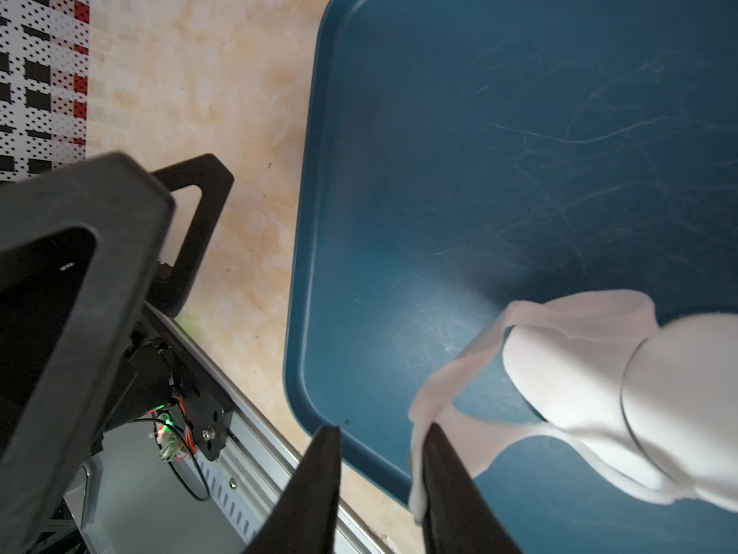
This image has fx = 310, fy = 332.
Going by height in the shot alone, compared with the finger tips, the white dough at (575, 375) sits higher.
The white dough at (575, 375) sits 94 mm from the gripper's fingertips.
